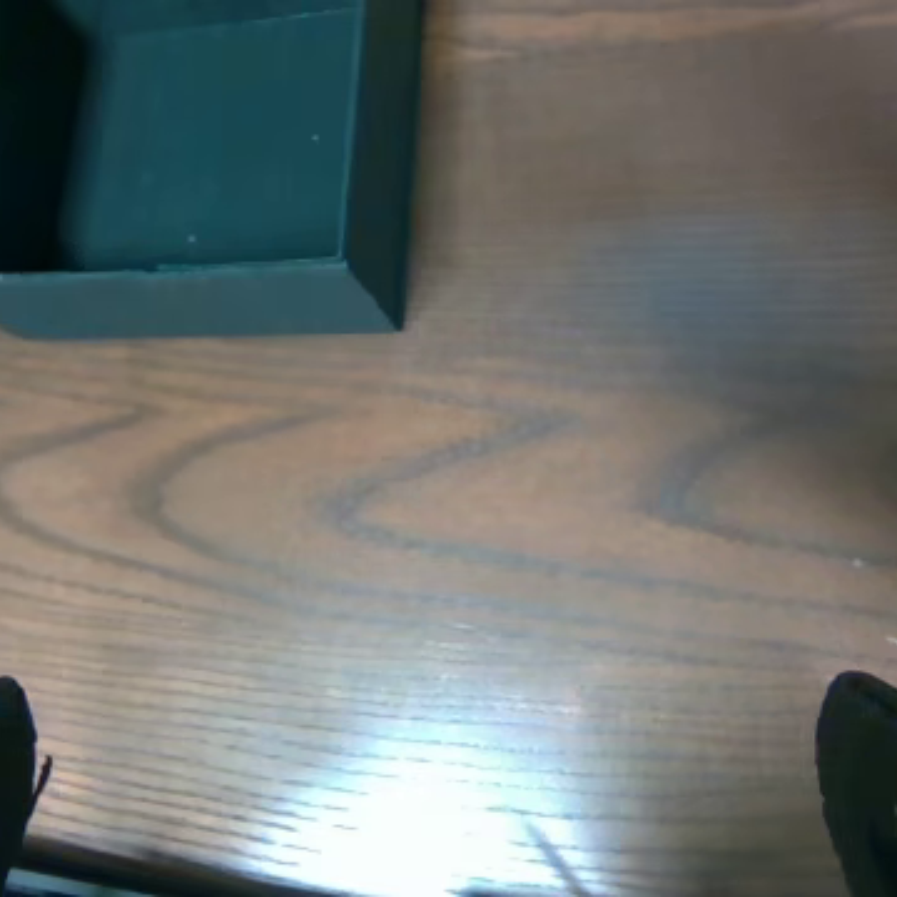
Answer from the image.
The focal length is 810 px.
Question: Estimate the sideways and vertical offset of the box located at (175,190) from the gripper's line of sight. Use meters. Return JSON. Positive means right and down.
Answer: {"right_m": -0.126, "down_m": -0.018}

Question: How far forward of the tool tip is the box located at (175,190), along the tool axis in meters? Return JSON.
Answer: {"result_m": 0.362}

